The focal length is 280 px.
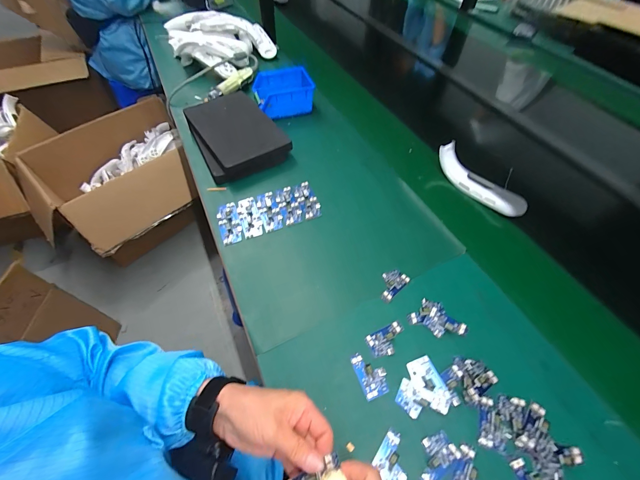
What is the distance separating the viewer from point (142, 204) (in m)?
1.094

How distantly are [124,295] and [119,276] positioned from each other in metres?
0.104

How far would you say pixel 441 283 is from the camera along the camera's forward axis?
46.2cm

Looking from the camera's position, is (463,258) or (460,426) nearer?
(460,426)

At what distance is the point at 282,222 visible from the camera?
0.528 metres

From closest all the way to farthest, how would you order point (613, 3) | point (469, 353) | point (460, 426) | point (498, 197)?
1. point (460, 426)
2. point (469, 353)
3. point (498, 197)
4. point (613, 3)

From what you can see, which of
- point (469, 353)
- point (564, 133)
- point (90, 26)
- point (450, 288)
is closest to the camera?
point (469, 353)

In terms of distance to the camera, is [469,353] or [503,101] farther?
[503,101]

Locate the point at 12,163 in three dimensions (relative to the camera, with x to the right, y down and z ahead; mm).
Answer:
(-1233, -306, 1137)

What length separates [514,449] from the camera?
0.337 metres

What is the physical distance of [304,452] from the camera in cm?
27.1

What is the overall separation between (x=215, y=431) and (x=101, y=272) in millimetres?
1417

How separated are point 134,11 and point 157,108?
0.387 metres

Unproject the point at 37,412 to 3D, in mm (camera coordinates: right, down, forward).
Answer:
(-184, 112, 184)

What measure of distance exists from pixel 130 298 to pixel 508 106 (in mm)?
2322

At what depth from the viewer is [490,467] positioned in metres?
0.327

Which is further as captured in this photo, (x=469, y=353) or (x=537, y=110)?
(x=537, y=110)

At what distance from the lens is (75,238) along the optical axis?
134.4 centimetres

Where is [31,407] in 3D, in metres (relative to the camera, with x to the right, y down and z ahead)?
(-0.187, 0.109, 0.184)

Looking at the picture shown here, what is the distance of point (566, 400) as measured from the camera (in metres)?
0.360

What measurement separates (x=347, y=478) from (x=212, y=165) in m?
0.543

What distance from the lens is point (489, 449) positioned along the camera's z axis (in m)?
0.337

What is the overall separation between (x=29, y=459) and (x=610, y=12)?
6.097 ft
